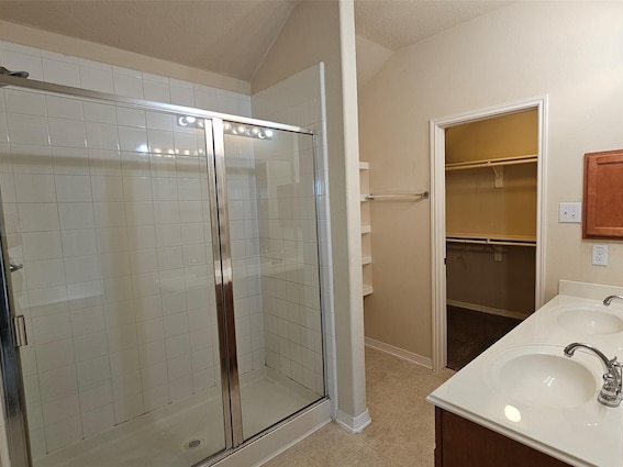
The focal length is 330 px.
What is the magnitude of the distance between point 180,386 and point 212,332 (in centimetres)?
41

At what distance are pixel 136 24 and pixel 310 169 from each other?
1.30 m

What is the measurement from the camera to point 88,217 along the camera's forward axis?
6.46 ft

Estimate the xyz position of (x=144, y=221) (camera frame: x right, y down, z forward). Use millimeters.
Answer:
(-1086, -78, 2172)

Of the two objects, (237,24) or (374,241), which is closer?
(237,24)

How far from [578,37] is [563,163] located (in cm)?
70

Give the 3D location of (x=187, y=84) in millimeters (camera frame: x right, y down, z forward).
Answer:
(-867, -1044, 2334)

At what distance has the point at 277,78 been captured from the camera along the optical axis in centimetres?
236

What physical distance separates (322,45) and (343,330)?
5.65 ft

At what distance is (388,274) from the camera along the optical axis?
2983 millimetres

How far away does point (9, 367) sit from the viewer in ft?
4.23

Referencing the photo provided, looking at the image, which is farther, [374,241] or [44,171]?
[374,241]

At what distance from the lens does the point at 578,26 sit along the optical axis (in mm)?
1895

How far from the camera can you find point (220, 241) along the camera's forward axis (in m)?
1.91

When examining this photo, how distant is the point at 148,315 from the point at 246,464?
3.59 ft

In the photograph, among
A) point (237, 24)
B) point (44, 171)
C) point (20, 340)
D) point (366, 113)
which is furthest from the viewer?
point (366, 113)

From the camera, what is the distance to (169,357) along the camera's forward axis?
2314 mm

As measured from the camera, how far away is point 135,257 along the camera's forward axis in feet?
7.07

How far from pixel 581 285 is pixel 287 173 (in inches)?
77.5

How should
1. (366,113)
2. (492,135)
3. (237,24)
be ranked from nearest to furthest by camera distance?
(237,24) → (366,113) → (492,135)

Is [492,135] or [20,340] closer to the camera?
[20,340]

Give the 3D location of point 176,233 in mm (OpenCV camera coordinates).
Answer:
(-928, 1, 2295)

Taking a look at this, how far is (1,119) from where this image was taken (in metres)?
1.65
